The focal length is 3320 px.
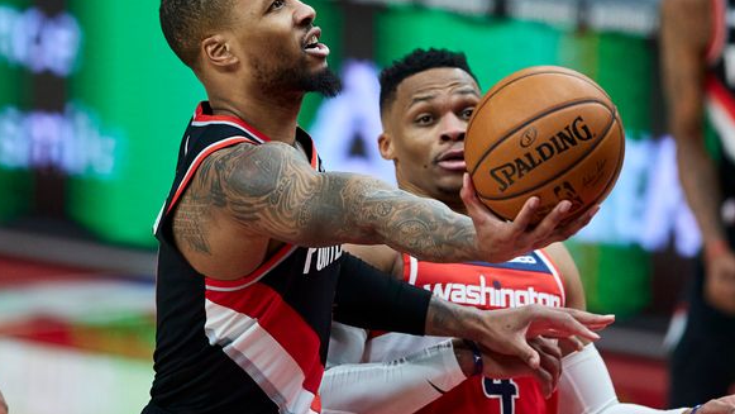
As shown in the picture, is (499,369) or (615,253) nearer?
(499,369)

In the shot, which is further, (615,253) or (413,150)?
(615,253)

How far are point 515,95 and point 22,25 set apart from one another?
15075 mm

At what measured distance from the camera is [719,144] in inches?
548

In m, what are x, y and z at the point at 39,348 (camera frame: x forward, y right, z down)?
(18.85, -1.86, 0.80)

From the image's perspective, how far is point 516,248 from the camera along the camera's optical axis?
6.72m

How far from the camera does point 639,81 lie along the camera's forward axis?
19.1 metres

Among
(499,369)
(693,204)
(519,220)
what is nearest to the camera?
(519,220)

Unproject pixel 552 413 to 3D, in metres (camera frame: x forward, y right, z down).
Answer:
(9.23, 0.51, 0.57)

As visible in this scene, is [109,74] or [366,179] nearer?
[366,179]

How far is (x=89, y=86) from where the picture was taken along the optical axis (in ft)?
72.0

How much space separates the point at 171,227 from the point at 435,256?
0.85 meters

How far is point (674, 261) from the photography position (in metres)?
19.1

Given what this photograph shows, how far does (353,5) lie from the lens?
2049 cm

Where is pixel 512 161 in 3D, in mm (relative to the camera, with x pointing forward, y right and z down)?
(7004, 307, -96)

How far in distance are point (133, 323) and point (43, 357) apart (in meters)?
1.69

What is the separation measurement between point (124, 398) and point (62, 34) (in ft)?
17.8

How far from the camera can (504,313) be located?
8.22m

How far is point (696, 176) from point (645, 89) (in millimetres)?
5555

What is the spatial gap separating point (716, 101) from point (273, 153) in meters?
6.81

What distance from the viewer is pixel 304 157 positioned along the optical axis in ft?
24.4

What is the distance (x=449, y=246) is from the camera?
6.95m

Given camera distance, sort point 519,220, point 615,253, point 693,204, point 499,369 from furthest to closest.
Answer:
1. point 615,253
2. point 693,204
3. point 499,369
4. point 519,220
